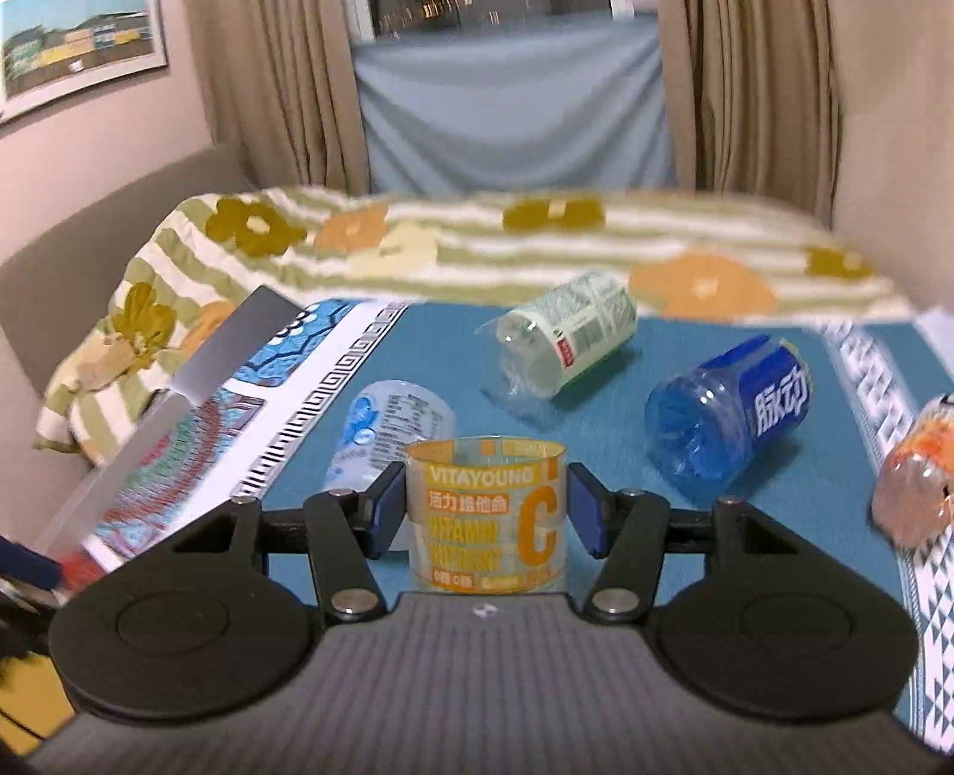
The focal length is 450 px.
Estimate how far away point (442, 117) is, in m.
1.411
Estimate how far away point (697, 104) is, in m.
1.109
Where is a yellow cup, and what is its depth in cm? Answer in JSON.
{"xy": [485, 499], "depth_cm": 11.1}
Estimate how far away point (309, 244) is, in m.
1.172
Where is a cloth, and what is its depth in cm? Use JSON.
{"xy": [273, 63], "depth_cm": 119.6}
